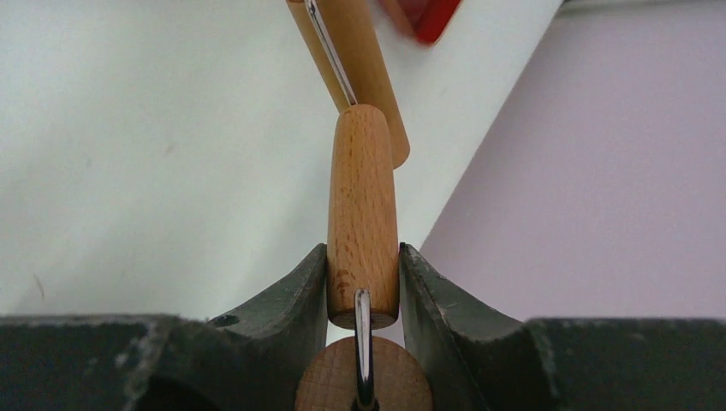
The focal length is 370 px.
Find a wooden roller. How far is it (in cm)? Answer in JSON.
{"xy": [361, 211], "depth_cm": 12.6}
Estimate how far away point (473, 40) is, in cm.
37.4
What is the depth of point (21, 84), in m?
0.161
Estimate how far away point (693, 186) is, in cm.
35.9
